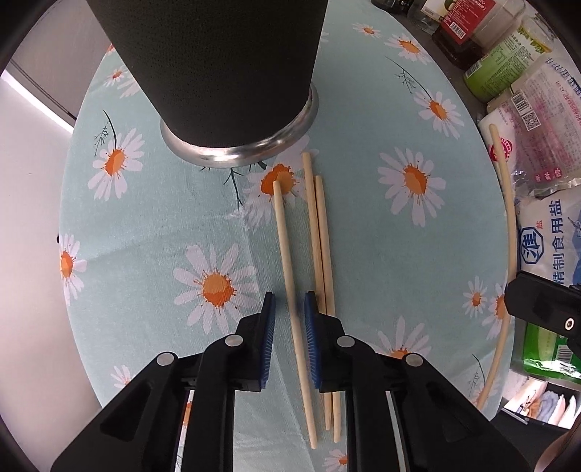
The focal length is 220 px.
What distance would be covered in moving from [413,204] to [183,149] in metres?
0.163

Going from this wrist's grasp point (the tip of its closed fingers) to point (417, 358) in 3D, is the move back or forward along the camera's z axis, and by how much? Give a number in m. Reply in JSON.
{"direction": "back", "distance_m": 0.066}

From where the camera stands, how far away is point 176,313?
0.408 ft

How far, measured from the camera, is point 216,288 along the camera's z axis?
0.128m

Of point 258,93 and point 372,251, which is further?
point 372,251

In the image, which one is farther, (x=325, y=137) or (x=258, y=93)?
(x=325, y=137)

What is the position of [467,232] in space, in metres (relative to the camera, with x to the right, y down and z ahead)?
(0.145, -0.008, 0.144)

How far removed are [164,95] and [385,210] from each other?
0.476ft

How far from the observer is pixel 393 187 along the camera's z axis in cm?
14.1

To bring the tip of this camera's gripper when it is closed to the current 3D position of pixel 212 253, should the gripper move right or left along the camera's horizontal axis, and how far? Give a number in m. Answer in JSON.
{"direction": "left", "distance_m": 0.047}

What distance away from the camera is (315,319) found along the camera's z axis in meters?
0.095

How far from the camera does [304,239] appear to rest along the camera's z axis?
0.134 meters

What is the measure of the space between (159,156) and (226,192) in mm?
62

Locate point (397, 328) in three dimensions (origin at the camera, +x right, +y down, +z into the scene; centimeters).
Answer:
(7.2, 5.8, 13.3)

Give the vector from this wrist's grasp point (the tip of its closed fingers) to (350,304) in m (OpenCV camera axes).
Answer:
(0.037, 0.003, 0.002)

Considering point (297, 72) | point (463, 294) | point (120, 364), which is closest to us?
point (297, 72)

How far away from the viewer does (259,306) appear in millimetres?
129

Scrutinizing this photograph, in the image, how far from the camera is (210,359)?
6.8 cm

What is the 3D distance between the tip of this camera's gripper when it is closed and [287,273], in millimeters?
17

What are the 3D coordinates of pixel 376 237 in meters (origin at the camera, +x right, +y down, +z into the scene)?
(0.054, -0.004, 0.137)

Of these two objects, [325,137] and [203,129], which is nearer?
[203,129]

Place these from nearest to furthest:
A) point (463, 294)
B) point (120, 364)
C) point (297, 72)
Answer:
point (297, 72), point (120, 364), point (463, 294)

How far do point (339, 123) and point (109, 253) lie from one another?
0.193m

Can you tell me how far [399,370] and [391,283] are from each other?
0.078 metres

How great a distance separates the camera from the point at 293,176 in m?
0.137

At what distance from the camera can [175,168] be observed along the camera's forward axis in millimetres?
132

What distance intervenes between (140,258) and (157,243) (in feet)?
0.058
